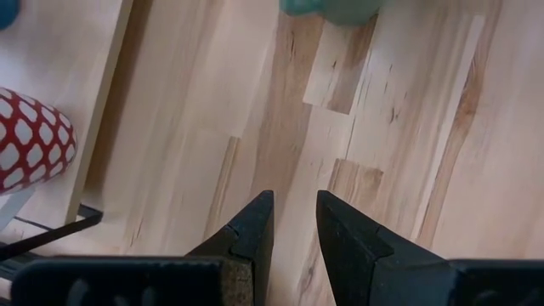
Prompt: Which one is more in the foreground, the point at <522, 212> or the point at <24, 139>?
Response: the point at <24, 139>

Prompt: Quick one: depth of the point at <186, 242>? Answer in centimetres.
Response: 26.2 centimetres

Prompt: How far away from the viewer does the point at <161, 19> sit? Answer in centimetres.
Response: 26.5 centimetres

